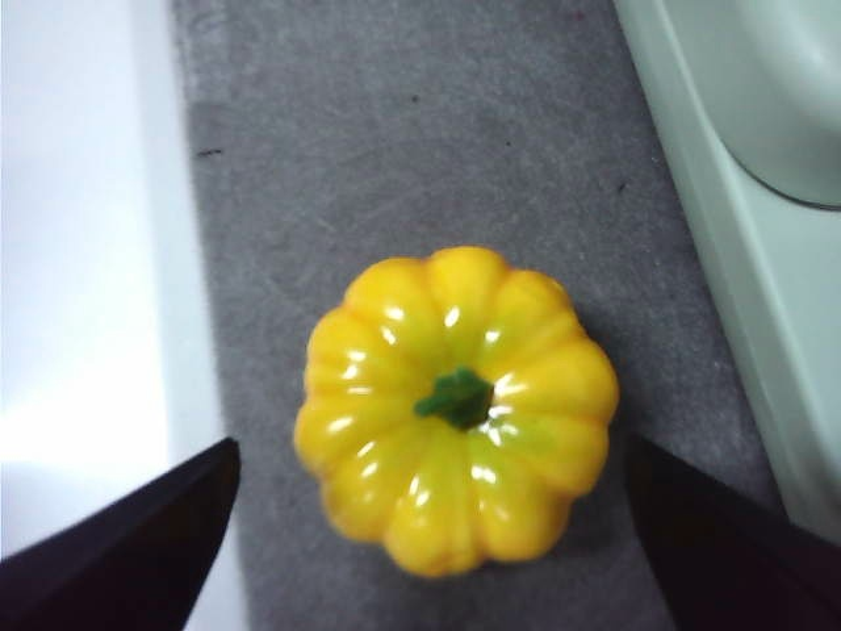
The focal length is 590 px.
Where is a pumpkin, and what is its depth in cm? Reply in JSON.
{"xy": [459, 409], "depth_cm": 12.9}
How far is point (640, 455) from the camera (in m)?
0.111
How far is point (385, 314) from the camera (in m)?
0.137
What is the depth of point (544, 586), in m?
0.171
